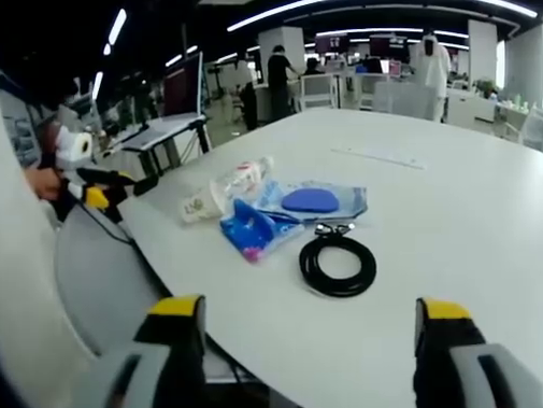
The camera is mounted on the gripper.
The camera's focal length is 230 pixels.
Q: How far does pixel 115,153 sit from pixel 477,230? [feet] Tell me briefly.
A: It's about 7 feet.
Q: Say how much deeper pixel 331,46 sits than pixel 115,153. [feet] Tell me briefly.
A: Pixel 331,46 sits 4 feet further back.
Q: What's the depth to pixel 256,287? [feet] Tell me briefly.
A: That's 1 foot.
Q: From the viewpoint of this shot, is pixel 477,230 under 2 feet away? True or false?
A: true
